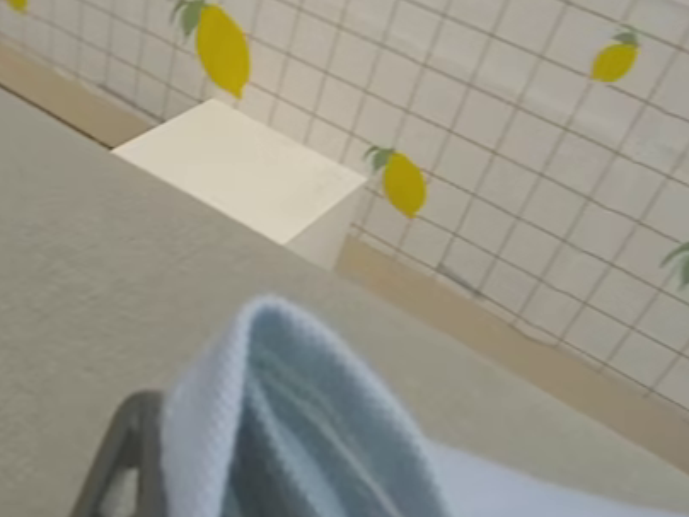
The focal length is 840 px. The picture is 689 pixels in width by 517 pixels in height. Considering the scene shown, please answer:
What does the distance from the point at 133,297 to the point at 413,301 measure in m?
0.66

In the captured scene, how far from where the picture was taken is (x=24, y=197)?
1.386ft

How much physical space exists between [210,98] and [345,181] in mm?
206

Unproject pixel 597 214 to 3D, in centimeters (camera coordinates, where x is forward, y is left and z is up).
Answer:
(88.5, -23.5, 4.0)

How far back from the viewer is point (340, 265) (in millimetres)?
1038

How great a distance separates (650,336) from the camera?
912mm

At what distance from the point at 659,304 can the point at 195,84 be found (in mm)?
558

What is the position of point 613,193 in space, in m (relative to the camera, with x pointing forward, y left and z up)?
(0.868, -0.243, 0.058)

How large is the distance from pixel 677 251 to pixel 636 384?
0.508 feet

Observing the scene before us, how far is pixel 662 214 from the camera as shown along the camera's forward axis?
0.86m

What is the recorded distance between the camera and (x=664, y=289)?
886 mm

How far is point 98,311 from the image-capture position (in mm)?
368

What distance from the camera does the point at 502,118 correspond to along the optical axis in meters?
0.89

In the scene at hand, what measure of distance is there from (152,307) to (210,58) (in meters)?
0.68

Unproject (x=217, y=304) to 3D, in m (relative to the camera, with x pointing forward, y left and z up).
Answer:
(0.397, 0.059, -0.021)

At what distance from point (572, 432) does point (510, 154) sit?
0.52 m

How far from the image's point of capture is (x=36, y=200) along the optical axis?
1.387 ft

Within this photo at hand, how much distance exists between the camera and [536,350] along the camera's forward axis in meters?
0.98
